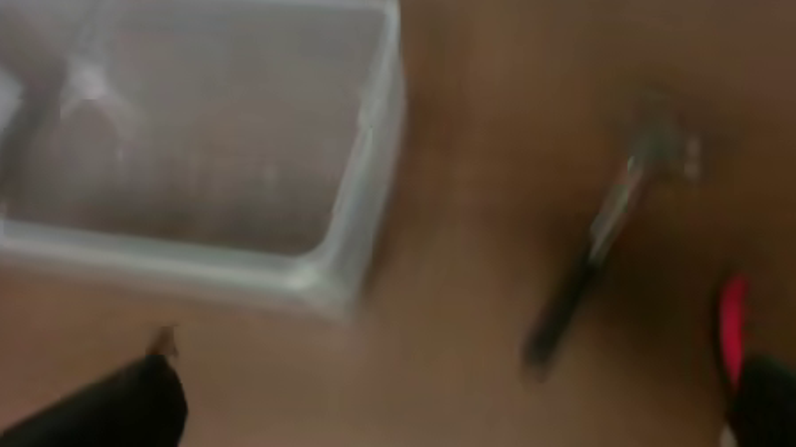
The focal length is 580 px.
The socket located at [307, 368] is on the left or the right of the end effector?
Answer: Not found.
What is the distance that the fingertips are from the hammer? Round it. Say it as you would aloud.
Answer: Twenty-eight centimetres.
